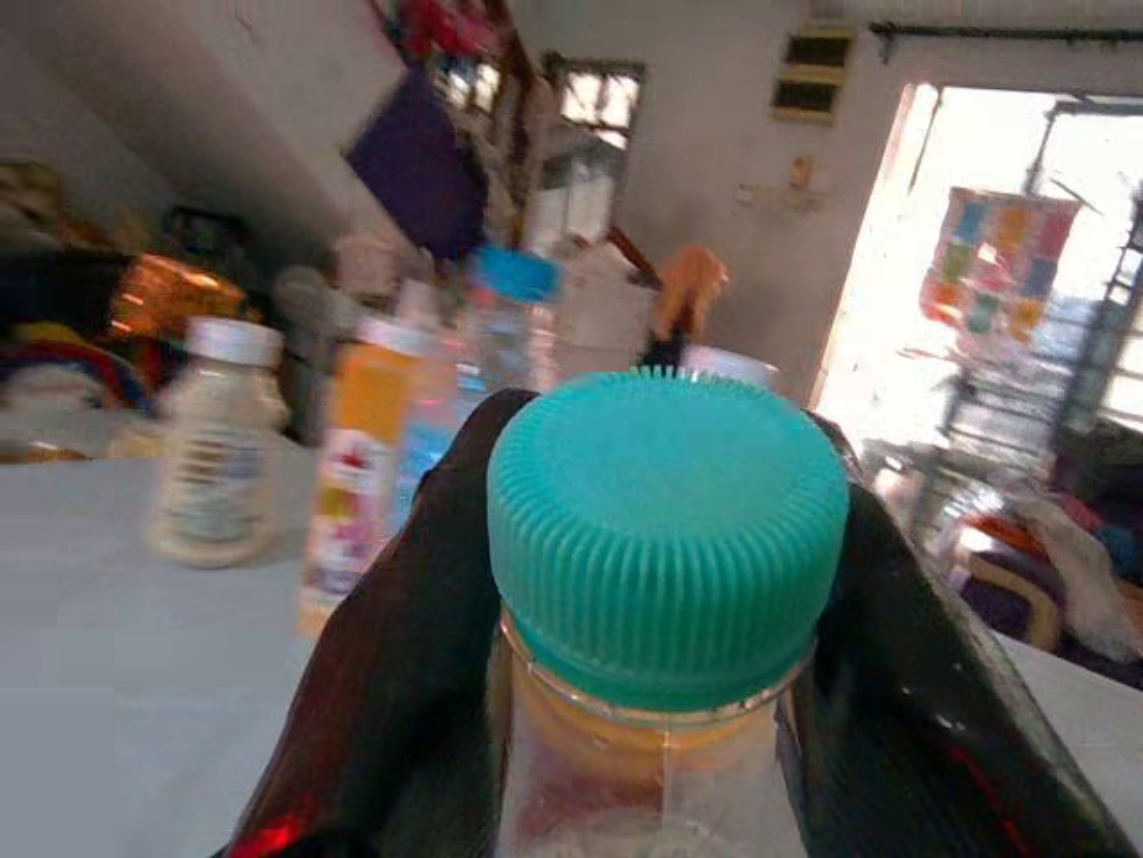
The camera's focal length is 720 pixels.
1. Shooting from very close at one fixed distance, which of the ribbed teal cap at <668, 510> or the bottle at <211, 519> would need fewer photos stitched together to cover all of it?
the ribbed teal cap
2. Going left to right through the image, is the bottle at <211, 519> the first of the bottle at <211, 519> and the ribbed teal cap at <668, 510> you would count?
yes
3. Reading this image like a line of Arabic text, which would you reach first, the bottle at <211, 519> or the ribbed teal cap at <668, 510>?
the ribbed teal cap
